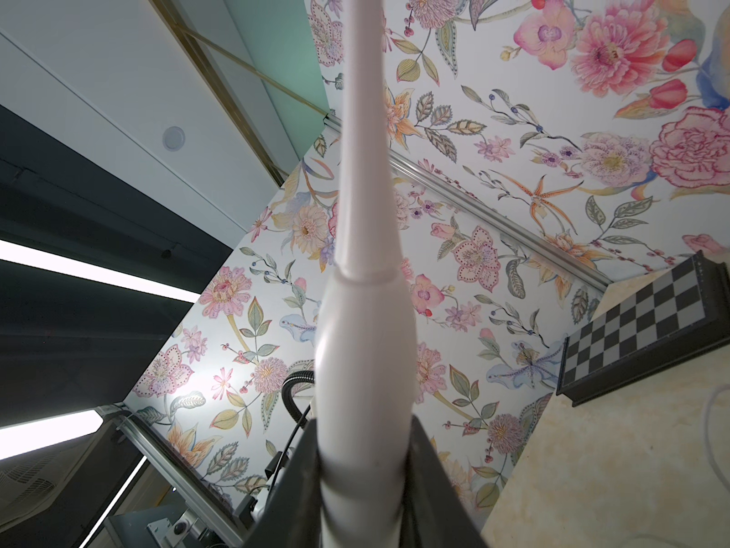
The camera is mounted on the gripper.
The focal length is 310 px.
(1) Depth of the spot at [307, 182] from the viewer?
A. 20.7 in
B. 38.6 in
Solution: B
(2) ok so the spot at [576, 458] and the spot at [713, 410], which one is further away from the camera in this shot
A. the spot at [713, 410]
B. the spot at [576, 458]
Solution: B
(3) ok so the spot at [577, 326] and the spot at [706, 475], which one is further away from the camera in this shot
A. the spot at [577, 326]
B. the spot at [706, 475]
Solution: A
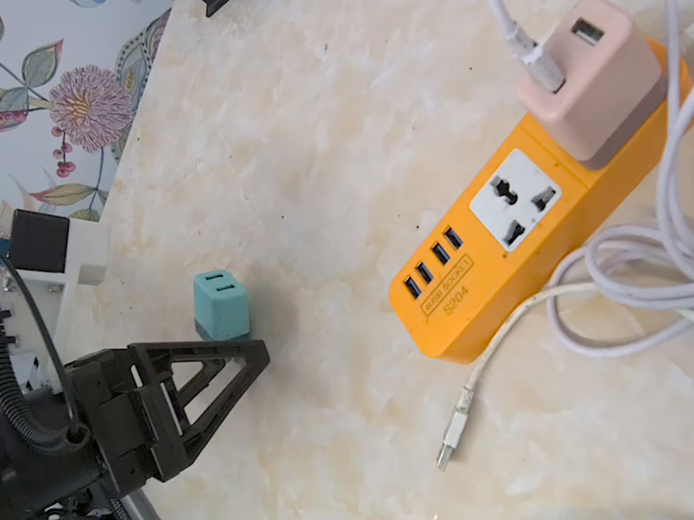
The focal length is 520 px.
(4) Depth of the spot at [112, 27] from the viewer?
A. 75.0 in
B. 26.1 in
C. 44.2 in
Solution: B
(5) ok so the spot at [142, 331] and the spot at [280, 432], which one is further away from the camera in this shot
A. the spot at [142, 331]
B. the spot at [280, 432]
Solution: A
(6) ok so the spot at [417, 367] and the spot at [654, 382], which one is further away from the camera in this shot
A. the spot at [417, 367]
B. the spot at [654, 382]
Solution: A
